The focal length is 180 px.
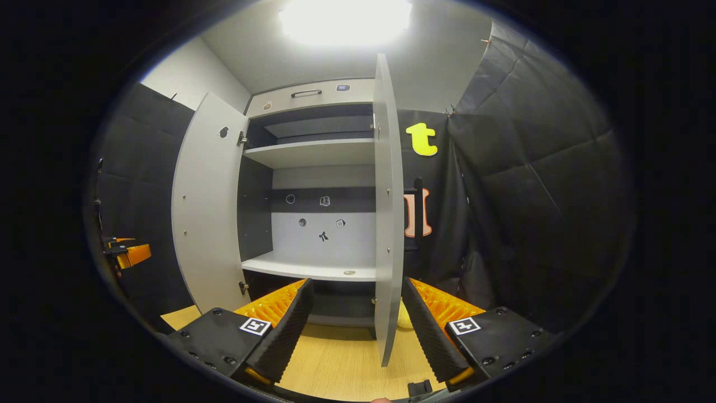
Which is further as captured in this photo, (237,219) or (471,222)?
(471,222)

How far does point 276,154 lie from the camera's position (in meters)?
0.581

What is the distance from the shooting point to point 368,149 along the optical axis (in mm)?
566

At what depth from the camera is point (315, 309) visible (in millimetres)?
659

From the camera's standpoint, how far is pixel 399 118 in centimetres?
111.1

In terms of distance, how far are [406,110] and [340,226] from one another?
3.430 feet

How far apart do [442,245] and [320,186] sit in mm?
839

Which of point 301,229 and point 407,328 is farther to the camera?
point 301,229

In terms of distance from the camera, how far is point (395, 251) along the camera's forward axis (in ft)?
0.785

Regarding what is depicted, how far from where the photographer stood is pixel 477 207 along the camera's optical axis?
0.825 metres

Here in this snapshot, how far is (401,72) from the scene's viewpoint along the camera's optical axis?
1.039 meters

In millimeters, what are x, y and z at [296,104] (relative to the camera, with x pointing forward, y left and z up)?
(522, 224, 413)

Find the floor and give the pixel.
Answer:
(342, 363)

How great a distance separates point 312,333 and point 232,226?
0.607m

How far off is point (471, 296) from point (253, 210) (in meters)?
1.289

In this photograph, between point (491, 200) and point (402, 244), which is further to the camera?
point (491, 200)

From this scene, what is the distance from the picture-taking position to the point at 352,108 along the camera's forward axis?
545 millimetres

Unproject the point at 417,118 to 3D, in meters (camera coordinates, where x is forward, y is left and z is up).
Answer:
(1.101, -0.413, 0.705)
